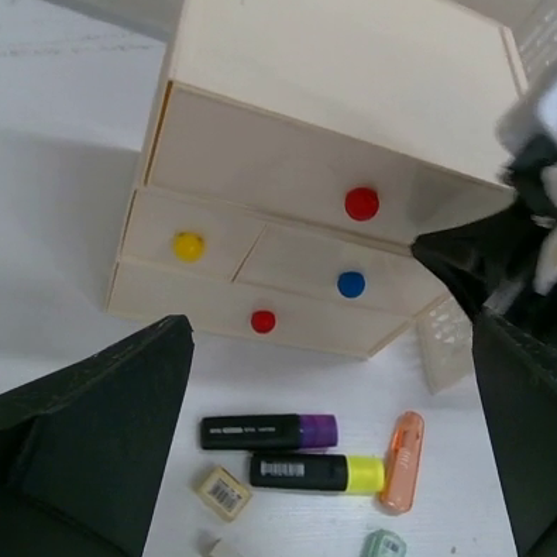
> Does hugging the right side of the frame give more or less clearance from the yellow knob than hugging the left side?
More
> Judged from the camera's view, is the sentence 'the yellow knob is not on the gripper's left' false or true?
False
